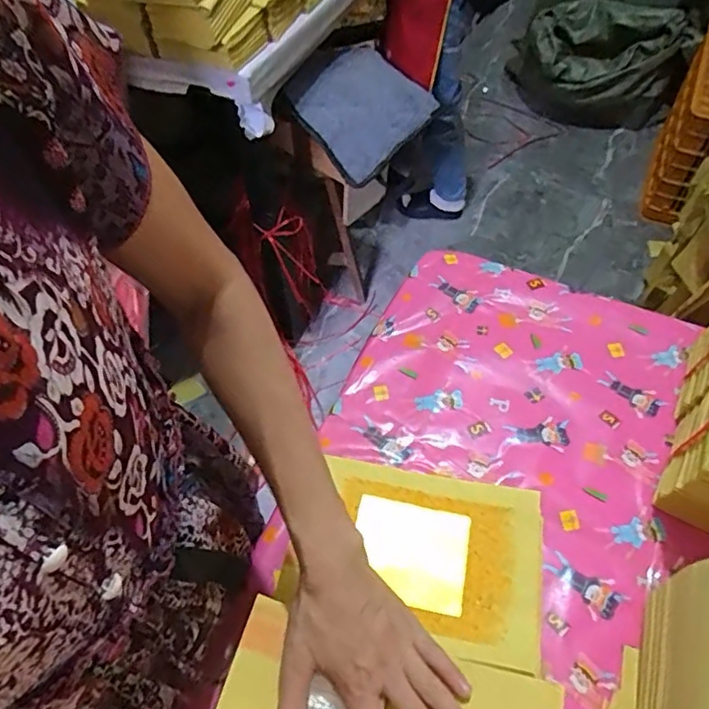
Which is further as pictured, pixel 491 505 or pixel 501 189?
pixel 501 189

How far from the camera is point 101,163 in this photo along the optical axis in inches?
11.45

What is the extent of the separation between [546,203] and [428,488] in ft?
5.290

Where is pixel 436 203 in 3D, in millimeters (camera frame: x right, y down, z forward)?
(262, -486, 1857)

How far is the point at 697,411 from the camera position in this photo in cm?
62.5

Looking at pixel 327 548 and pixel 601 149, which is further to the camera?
pixel 601 149

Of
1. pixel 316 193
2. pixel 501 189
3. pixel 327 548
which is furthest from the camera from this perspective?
pixel 501 189

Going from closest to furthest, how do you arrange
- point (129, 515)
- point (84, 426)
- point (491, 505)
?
point (84, 426), point (129, 515), point (491, 505)

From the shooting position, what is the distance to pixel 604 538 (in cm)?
61.1

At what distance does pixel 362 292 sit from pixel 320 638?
1349mm

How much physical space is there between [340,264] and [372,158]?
17.25 inches

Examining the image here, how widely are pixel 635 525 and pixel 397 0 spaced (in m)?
1.288

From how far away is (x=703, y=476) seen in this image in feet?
1.773

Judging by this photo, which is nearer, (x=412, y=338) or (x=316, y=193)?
(x=412, y=338)

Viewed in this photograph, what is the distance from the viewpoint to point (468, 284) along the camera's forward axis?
815 mm

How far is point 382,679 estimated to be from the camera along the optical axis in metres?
0.403

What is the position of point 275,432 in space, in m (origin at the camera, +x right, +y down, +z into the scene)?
(-0.056, 0.055, 0.409)

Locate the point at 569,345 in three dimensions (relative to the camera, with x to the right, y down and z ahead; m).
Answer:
(0.276, -0.011, 0.741)

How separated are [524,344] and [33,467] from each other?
0.627 m

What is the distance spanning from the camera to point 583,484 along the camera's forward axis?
2.108 feet

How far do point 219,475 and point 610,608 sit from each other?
0.403 m

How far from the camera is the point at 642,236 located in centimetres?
188.3

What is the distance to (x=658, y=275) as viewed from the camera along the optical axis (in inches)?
64.09
